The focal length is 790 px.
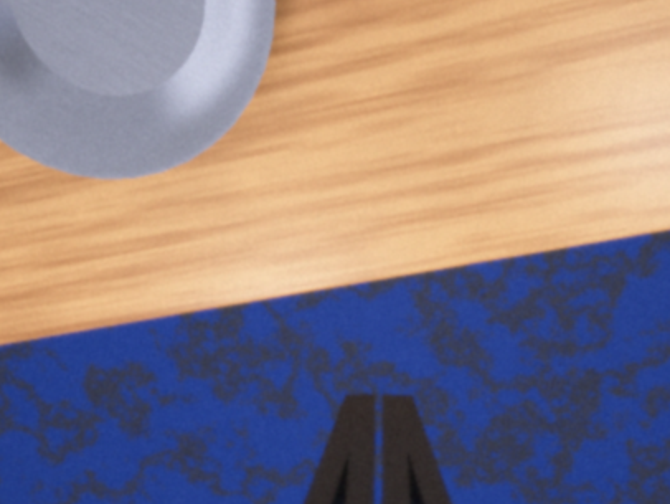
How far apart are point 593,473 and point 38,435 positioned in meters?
0.867

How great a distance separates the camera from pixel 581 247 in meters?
1.055

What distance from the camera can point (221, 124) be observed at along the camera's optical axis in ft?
1.170

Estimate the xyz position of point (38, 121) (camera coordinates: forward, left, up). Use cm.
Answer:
(37.7, 13.9, 6.1)

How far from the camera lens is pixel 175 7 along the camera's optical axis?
0.358 m

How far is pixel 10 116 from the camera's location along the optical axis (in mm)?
375

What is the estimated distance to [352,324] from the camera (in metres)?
1.150

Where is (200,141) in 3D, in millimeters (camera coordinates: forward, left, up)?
(362, 61, 50)

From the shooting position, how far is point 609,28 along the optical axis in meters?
0.336

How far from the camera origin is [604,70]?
34.3cm

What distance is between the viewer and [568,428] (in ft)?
3.799

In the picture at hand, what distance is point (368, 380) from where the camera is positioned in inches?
46.43

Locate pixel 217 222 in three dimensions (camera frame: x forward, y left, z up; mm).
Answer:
(398, 59, 15)
